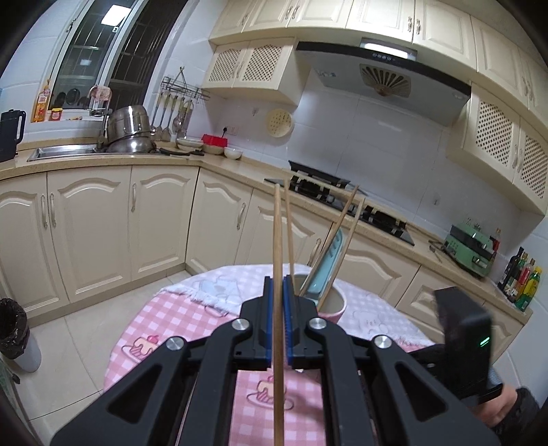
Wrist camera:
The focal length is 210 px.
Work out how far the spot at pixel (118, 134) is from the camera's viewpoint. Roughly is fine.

Approximately 0.81m.

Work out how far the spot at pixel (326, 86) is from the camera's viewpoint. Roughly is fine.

Approximately 1.22m.

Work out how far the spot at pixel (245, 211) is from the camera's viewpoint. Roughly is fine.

Approximately 1.03m.

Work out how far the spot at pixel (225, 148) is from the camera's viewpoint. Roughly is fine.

Approximately 1.59m.

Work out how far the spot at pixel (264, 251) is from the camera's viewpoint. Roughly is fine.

Approximately 1.02m.

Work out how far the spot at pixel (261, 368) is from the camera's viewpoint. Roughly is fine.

Approximately 0.07m.

